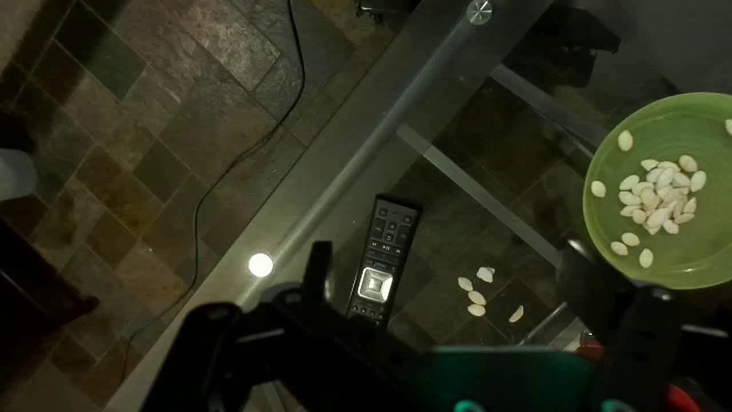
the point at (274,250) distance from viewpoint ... 0.511m
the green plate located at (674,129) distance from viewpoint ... 0.379m
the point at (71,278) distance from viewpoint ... 1.484m
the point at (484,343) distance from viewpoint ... 0.485m
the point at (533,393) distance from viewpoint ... 0.084m
